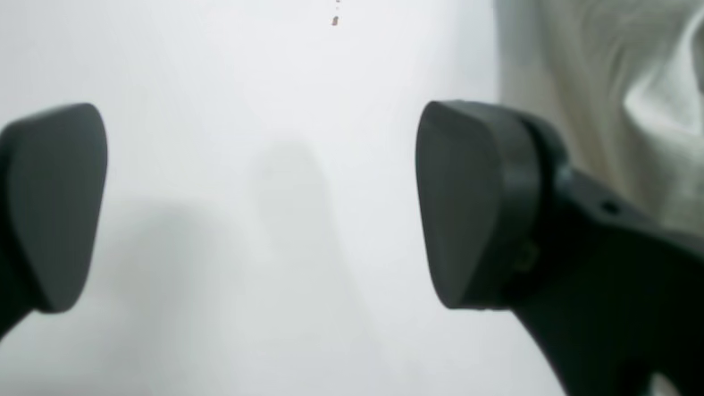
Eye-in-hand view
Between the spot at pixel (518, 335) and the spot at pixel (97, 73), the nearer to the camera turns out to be the spot at pixel (518, 335).
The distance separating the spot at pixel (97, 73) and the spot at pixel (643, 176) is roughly 0.207 meters.
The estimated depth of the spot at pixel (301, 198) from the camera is 0.184 meters.
